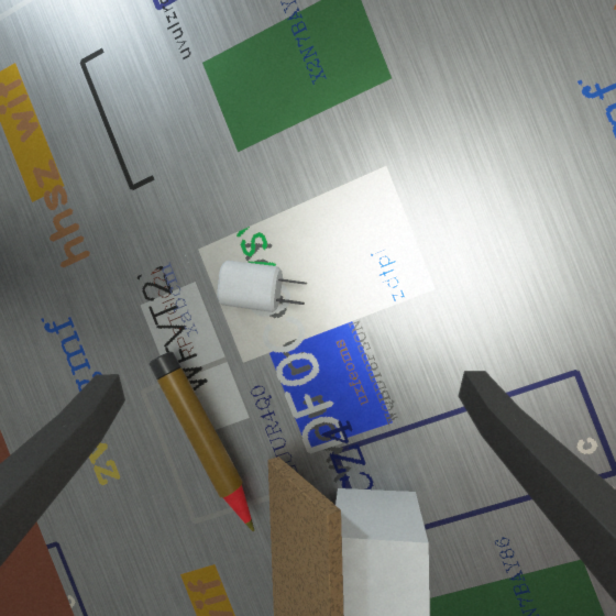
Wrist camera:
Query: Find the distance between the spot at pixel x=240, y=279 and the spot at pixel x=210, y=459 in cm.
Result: 11.7
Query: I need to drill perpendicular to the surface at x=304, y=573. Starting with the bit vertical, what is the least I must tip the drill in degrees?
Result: 52
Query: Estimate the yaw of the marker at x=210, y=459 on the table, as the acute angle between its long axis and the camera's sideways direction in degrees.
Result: 61
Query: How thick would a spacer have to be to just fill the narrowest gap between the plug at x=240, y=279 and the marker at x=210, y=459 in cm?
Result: 4.9
